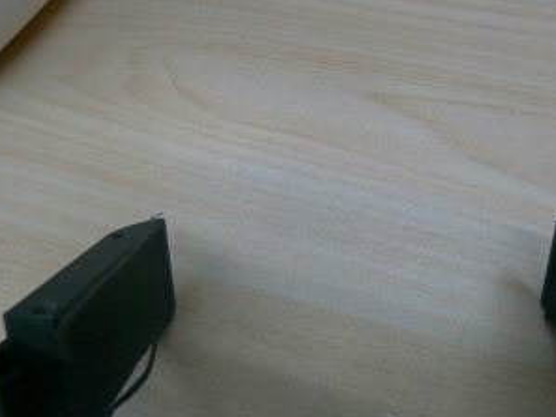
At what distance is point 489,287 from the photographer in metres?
0.095

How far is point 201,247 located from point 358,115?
61 mm

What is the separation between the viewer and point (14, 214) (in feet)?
0.389

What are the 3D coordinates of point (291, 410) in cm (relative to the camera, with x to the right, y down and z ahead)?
(0.3, 4.4, 8.8)

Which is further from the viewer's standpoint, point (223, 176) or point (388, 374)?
point (223, 176)

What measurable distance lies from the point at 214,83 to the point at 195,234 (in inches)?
2.13

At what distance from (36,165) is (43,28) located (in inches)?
2.41

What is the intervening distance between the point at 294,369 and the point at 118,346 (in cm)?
4.0

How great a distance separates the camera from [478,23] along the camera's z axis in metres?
0.138

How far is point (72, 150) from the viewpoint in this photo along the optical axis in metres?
0.127

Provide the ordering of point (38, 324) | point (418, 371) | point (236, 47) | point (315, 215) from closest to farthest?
point (38, 324)
point (418, 371)
point (315, 215)
point (236, 47)

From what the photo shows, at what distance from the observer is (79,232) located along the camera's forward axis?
11.4 cm

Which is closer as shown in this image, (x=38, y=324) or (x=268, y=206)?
(x=38, y=324)

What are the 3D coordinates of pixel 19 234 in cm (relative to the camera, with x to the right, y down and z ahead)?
(-6.8, 0.7, 11.5)

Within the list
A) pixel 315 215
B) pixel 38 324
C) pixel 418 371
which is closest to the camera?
pixel 38 324

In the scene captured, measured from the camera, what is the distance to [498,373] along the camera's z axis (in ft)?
0.283

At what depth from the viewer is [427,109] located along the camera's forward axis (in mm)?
122

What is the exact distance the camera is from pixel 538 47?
0.131 meters

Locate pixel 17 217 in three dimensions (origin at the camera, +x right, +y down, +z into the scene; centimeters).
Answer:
(-7.0, 0.3, 11.8)

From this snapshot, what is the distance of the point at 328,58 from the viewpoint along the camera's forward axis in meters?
0.136

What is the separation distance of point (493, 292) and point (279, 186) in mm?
62

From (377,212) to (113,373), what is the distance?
0.234ft

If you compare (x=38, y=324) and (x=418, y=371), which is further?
(x=418, y=371)
